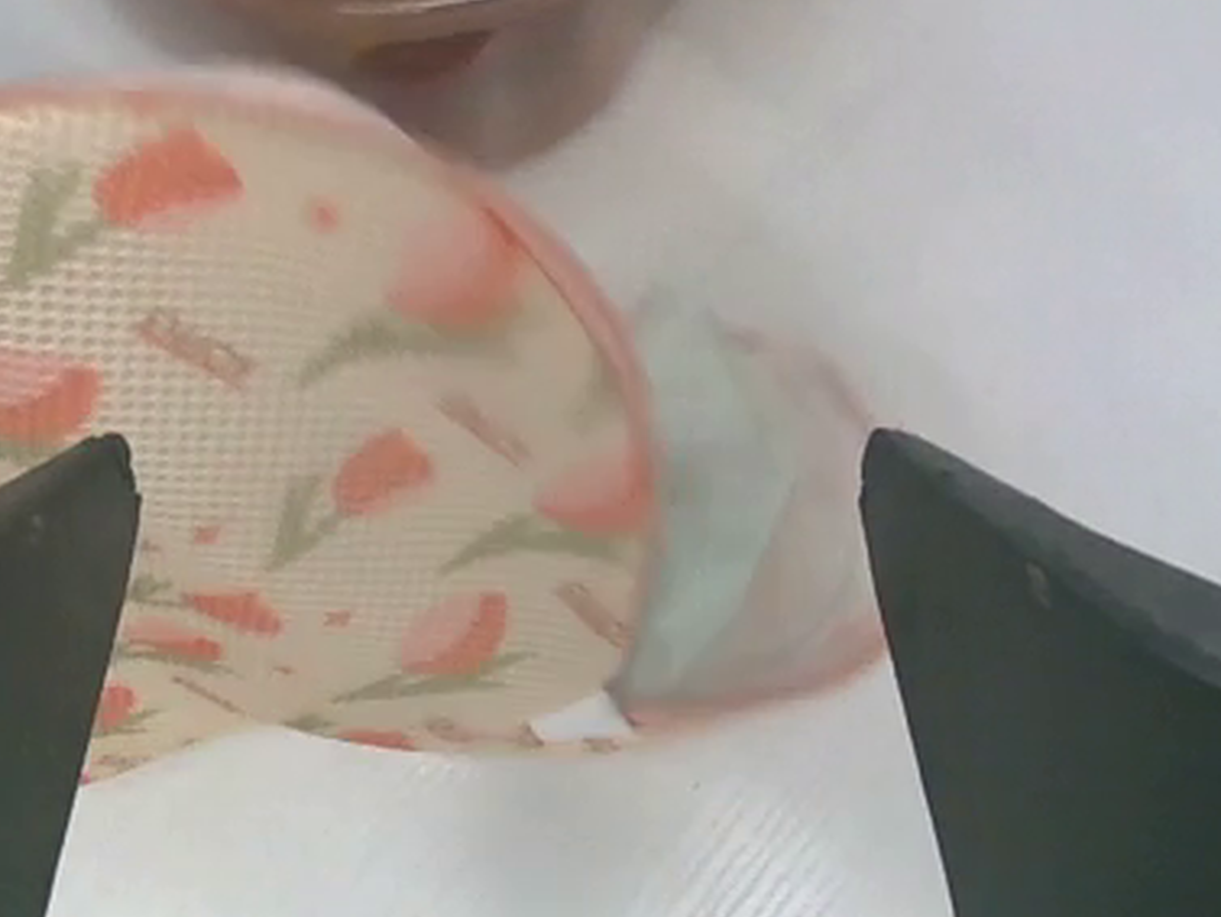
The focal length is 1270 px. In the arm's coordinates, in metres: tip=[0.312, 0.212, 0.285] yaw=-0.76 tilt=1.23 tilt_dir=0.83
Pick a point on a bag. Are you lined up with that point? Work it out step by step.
Bag: at (247, 396)
Going straight down, the gripper lands at: (539, 604)
Gap right in the picture ≈ -0.049 m
Gap up in the picture ≈ 0.029 m
Picture right, in the arm's axes = (cos(yaw), sin(yaw)) = (cos(-0.76), sin(-0.76)) = (0.725, -0.689)
Picture up, in the arm's axes = (-sin(yaw), cos(yaw)) = (0.689, 0.725)
Move = gap right × picture right + gap up × picture up = -0.049 × (0.725, -0.689) + 0.029 × (0.689, 0.725) = (-0.016, 0.055) m
New position = tip + move = (0.312, 0.212) + (-0.016, 0.055) = (0.296, 0.267) m
Length of the move = √((-0.016)² + 0.055²) = 0.057 m
Lined up (within 0.02 m)? 0.057 ≥ 0.02, so no
